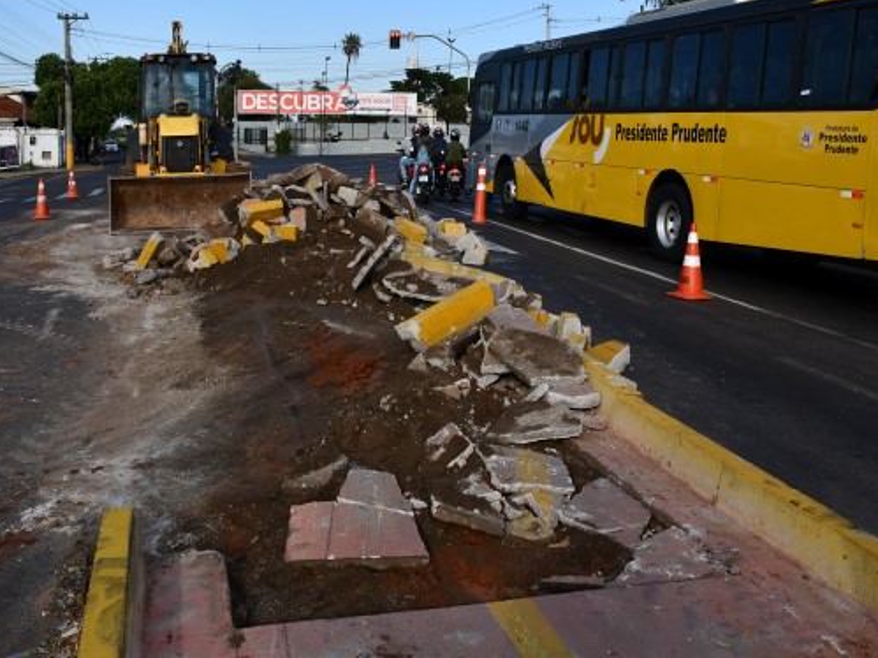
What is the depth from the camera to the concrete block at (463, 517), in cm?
425.0
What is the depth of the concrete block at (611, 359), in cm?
664.8
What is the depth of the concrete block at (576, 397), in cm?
545.7
